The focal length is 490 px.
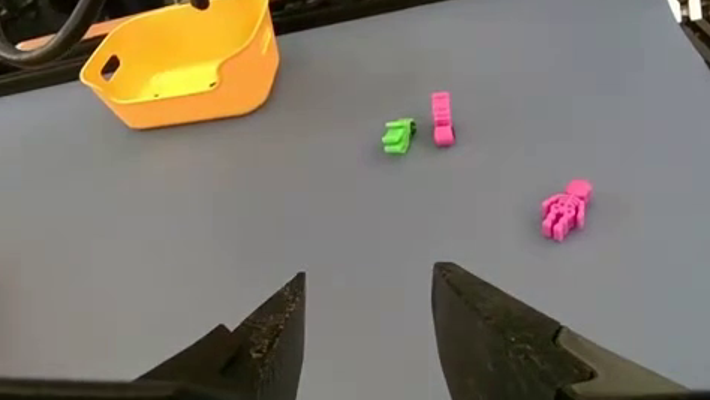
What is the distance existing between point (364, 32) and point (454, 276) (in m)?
0.384

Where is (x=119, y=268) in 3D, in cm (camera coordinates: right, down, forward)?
(-14.6, 4.3, 28.8)

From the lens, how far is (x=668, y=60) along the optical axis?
1.058ft

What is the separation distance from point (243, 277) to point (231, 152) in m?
0.122

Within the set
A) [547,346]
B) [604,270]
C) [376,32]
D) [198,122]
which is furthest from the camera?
[376,32]

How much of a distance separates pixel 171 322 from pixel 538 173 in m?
0.215

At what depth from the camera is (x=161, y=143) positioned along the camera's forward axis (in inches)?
15.01

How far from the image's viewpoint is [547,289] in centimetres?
22.3

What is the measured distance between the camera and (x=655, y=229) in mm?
235

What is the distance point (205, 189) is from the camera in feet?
1.068

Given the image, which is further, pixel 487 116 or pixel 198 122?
pixel 198 122

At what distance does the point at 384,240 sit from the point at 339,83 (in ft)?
0.563

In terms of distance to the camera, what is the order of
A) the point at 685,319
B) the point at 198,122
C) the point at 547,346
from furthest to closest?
the point at 198,122 → the point at 685,319 → the point at 547,346

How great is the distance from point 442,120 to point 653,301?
147 mm

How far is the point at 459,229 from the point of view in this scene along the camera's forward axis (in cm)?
25.8

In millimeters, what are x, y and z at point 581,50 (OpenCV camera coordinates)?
(157, -104, 350)

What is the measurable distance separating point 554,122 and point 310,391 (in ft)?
0.696

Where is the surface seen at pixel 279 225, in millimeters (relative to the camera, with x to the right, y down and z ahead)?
(-46, 15, 287)

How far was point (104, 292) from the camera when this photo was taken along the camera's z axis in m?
0.275

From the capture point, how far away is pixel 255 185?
12.54 inches

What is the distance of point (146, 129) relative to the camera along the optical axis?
402 mm

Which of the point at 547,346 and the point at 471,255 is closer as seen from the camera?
the point at 547,346

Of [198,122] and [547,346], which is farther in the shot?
[198,122]
